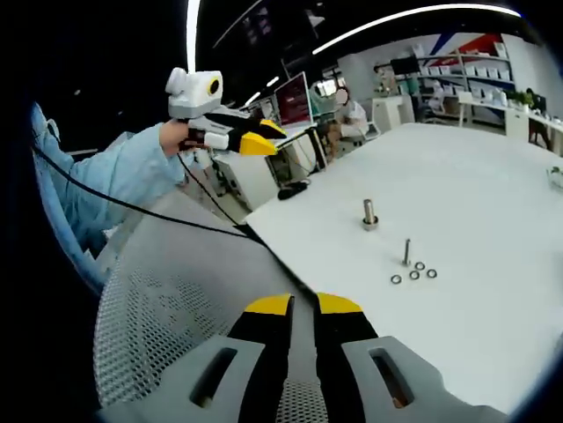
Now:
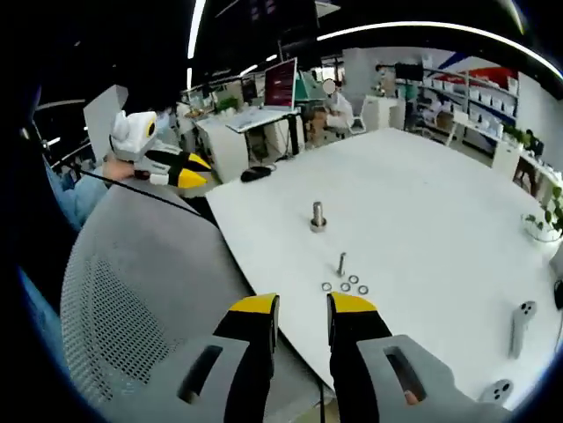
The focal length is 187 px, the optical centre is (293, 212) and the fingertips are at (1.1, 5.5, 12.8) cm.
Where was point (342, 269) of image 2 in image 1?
[408, 257]
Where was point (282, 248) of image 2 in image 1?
[341, 252]
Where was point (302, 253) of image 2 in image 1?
[362, 252]
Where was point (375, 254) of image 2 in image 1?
[432, 237]
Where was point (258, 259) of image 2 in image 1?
[316, 268]
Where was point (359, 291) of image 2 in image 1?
[428, 276]
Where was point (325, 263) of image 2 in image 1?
[389, 256]
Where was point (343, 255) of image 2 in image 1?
[408, 242]
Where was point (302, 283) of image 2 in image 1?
[370, 281]
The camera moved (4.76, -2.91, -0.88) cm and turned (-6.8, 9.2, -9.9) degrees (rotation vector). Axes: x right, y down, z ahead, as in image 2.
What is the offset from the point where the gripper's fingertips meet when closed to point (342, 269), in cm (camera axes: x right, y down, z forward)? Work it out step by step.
Match in image 1: (408, 257)
Lens distortion: too large to triangulate
Estimated depth ≈ 30.6 cm
Right of the camera ≈ 8.6 cm
Down from the camera ≈ 9.8 cm
Offset = (right, down, depth) − fingertips = (8.6, 9.8, 30.6) − (1.1, 5.5, 12.8) = (7.5, 4.3, 17.8) cm
Would the fingertips close on that exact spot? no
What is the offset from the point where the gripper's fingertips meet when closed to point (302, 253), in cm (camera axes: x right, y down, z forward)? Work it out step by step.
Match in image 1: (362, 252)
Lens distortion: too large to triangulate
Estimated depth ≈ 37.3 cm
Right of the camera = (x − centre x) × depth ÷ focal length = (302 − 293) × 37.3 ÷ 187 = 1.8 cm
Down from the camera = (y − centre y) × depth ÷ focal length = (253 − 212) × 37.3 ÷ 187 = 8.2 cm
Offset = (right, down, depth) − fingertips = (1.8, 8.2, 37.3) − (1.1, 5.5, 12.8) = (0.7, 2.7, 24.5) cm
Would the fingertips close on that exact spot? no
